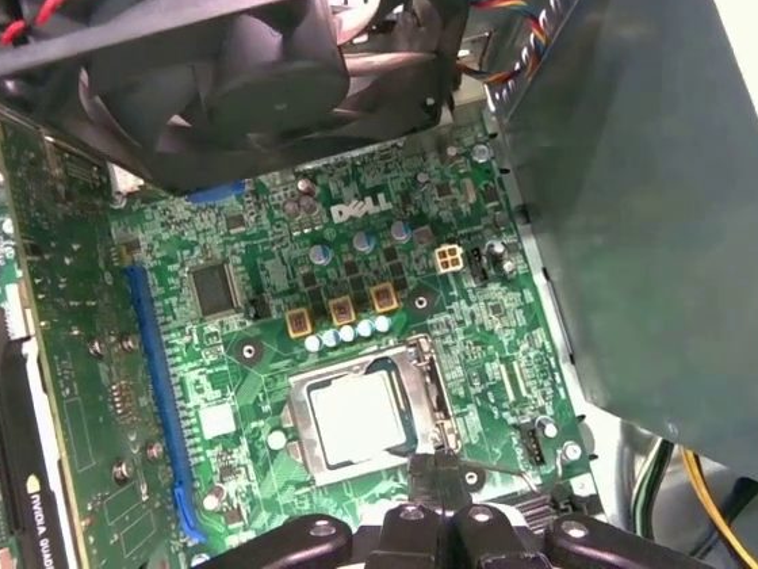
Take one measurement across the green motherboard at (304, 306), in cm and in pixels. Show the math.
Real size: about 18.1 cm
Opposite edges: (42, 358), (527, 263)
Size in pixels = sqrt((527 - 42)^2 + (358 - 263)^2) = 494 px
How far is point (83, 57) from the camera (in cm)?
9.3
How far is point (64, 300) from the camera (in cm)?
17.0
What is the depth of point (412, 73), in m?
0.16
